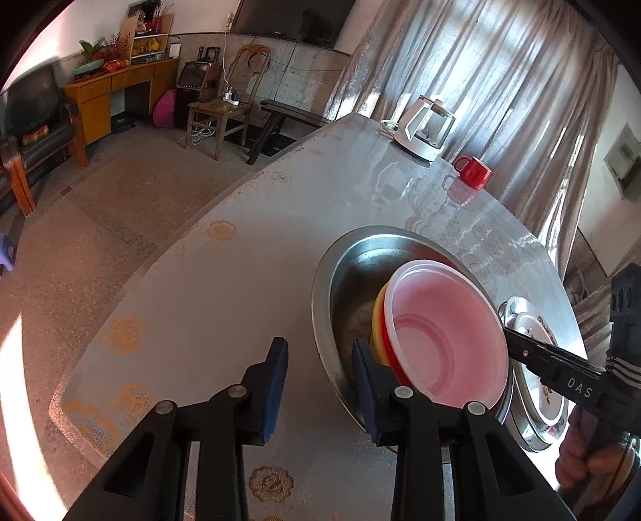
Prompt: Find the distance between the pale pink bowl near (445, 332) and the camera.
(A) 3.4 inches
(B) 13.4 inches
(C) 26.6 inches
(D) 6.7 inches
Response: (D) 6.7 inches

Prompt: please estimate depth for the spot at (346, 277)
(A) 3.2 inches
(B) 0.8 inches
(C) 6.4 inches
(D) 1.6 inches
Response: (C) 6.4 inches

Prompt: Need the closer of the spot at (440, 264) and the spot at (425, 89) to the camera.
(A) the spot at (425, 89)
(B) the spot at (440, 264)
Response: (B) the spot at (440, 264)

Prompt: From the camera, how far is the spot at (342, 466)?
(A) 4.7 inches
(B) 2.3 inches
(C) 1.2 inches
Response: (A) 4.7 inches

